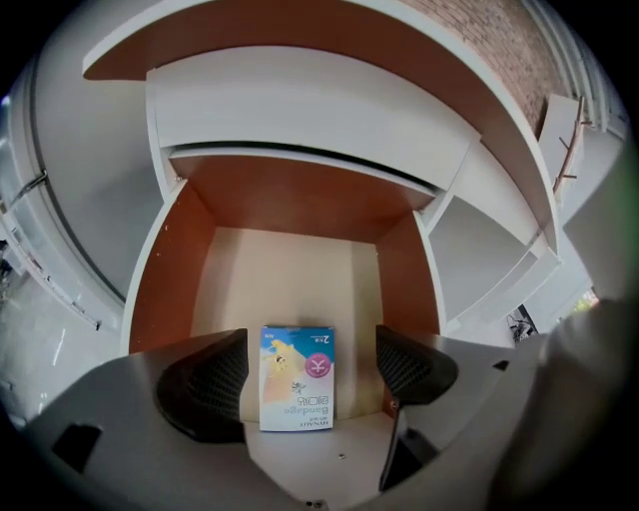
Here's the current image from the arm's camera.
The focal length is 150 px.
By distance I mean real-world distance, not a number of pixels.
The distance separating point (340, 195) and point (337, 192) is roughly 0.6 cm.
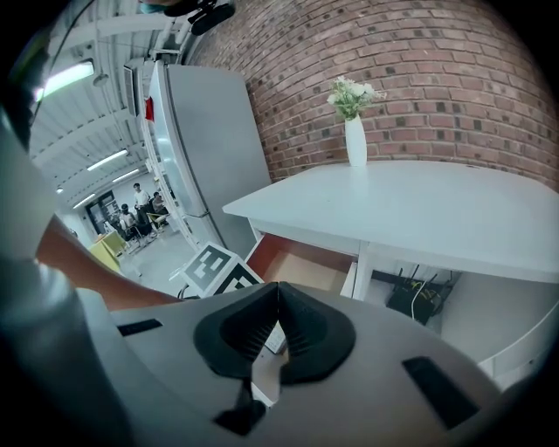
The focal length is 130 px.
The distance separating the grey fridge seen at (204, 148) and point (252, 265) is roughly 59.4 cm.
